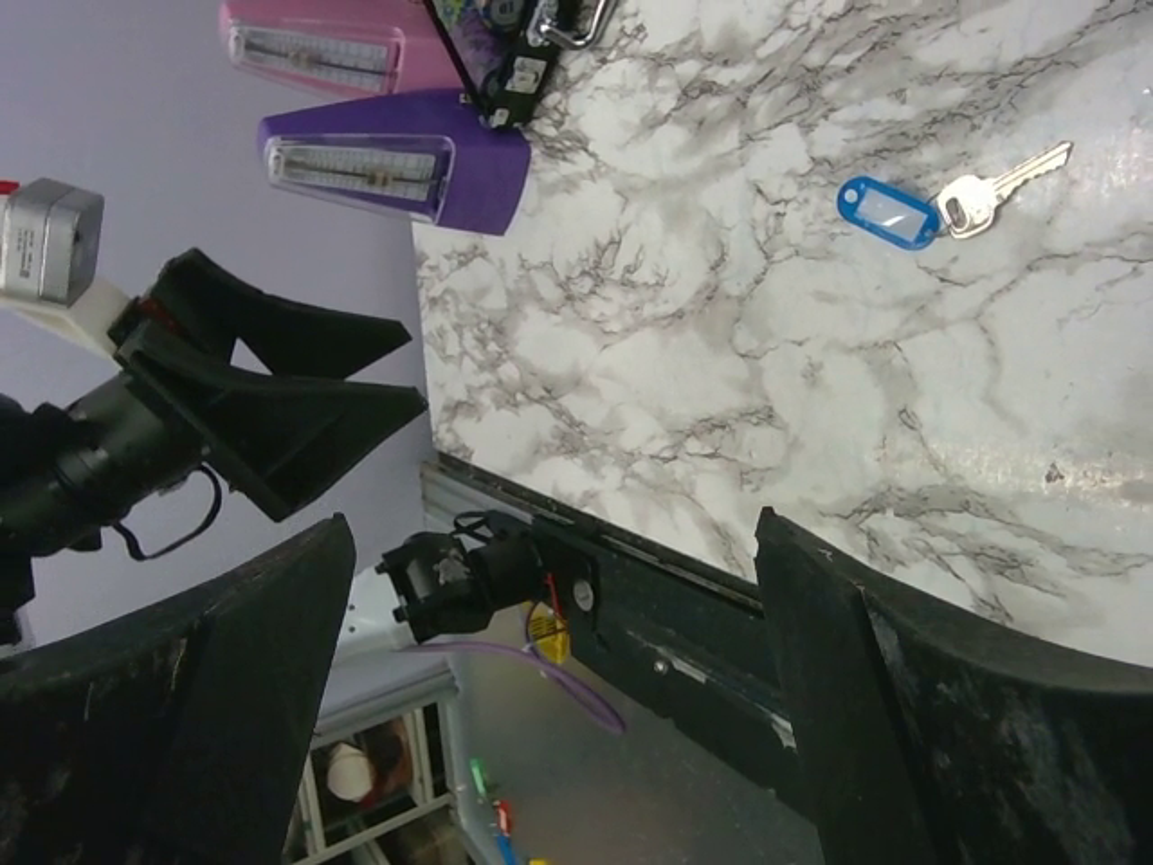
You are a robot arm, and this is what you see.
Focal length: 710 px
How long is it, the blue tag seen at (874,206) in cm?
4.8 centimeters
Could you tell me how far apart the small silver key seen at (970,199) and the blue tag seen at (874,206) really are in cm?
4.1 centimeters
